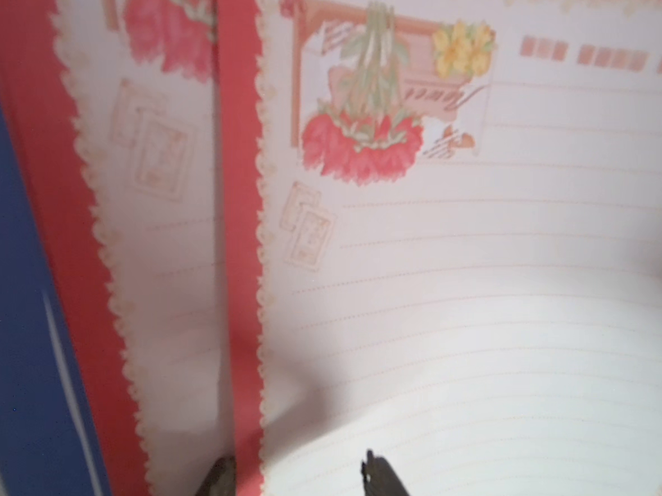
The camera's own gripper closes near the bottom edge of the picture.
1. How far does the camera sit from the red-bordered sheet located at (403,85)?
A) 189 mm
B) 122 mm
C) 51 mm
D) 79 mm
D
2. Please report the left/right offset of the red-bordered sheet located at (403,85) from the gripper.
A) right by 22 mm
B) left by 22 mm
A
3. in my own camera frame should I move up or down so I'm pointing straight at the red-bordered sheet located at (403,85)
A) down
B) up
B
